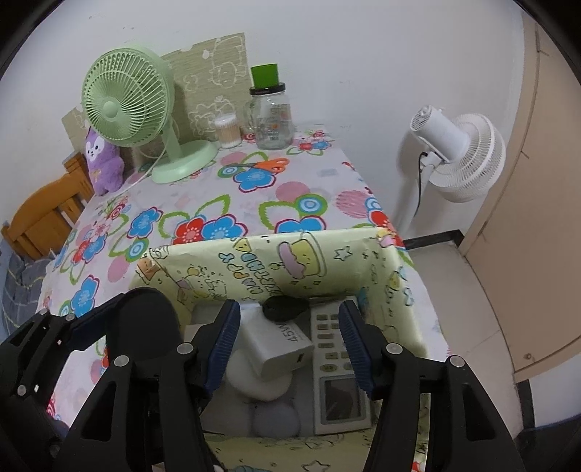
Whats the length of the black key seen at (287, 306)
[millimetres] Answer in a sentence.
At full length, the black key seen at (287, 306) measures close to 39 millimetres.
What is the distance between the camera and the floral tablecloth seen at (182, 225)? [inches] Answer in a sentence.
The floral tablecloth seen at (182, 225) appears at a camera distance of 12.7 inches.
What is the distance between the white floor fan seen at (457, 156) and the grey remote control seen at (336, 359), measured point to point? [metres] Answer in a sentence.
Going straight from the white floor fan seen at (457, 156) to the grey remote control seen at (336, 359) covers 0.585 metres.
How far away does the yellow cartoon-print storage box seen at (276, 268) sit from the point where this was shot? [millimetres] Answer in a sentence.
The z-distance from the camera to the yellow cartoon-print storage box seen at (276, 268) is 170 millimetres.
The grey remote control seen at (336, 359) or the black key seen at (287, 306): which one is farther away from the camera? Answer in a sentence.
Comparing the black key seen at (287, 306) and the grey remote control seen at (336, 359), the more distant object is the black key.
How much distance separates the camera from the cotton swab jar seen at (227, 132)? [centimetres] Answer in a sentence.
The distance from the camera to the cotton swab jar seen at (227, 132) is 45.6 centimetres.
